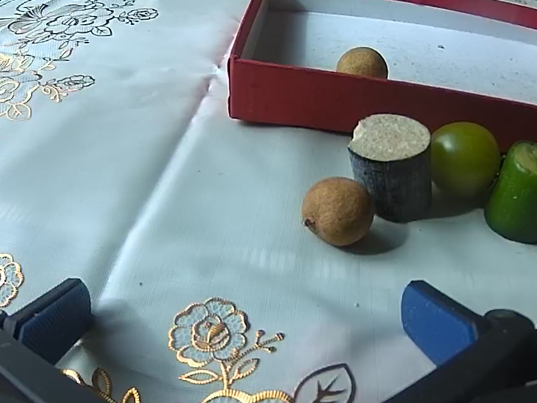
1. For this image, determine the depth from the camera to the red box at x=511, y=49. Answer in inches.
About 13.5 inches
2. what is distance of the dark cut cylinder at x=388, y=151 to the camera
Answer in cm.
About 17.6 centimetres
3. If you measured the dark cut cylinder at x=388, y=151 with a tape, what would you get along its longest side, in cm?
About 4.5 centimetres
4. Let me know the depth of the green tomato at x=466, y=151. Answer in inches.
About 7.2 inches
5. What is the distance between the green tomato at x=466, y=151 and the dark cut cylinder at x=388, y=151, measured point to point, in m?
About 0.039 metres
